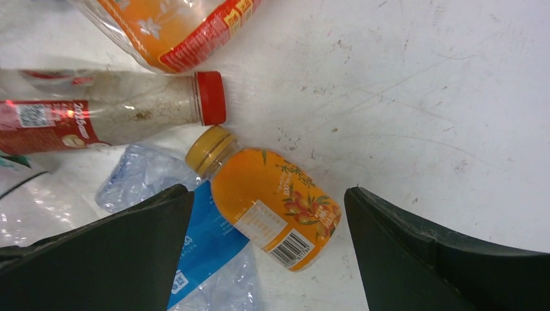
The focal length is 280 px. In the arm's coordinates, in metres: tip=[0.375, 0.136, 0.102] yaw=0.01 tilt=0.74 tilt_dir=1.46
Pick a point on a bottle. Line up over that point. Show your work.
Bottle: at (270, 200)
Going straight down, the gripper lands at: (261, 173)
Gap right in the image ≈ 0.005 m
Gap up in the image ≈ -0.017 m
Image right, in the arm's axes = (cos(yaw), sin(yaw)) = (cos(0.01), sin(0.01)) = (1.000, 0.010)
Image up, in the arm's axes = (-sin(yaw), cos(yaw)) = (-0.010, 1.000)
Move = gap right × image right + gap up × image up = 0.005 × (1.000, 0.010) + (-0.017) × (-0.010, 1.000) = (0.005, -0.017) m
Target = tip + move = (0.375, 0.136) + (0.005, -0.017) = (0.380, 0.119) m
Length of the move = √(0.005² + (-0.017)²) = 0.018 m
Lined up to begin with (within 0.02 m)? 0.018 < 0.02, so yes
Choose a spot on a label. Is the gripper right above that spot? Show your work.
Label: at (45, 126)
Going straight down, the gripper lands at: (261, 173)
Gap right in the image ≈ -0.129 m
Gap up in the image ≈ 0.033 m
Image right, in the arm's axes = (cos(yaw), sin(yaw)) = (cos(0.01), sin(0.01)) = (1.000, 0.010)
Image up, in the arm's axes = (-sin(yaw), cos(yaw)) = (-0.010, 1.000)
Move = gap right × image right + gap up × image up = -0.129 × (1.000, 0.010) + 0.033 × (-0.010, 1.000) = (-0.129, 0.032) m
Target = tip + move = (0.375, 0.136) + (-0.129, 0.032) = (0.246, 0.168) m
Length of the move = √((-0.129)² + 0.032²) = 0.133 m
Lined up (within 0.02 m)? 0.133 ≥ 0.02, so no
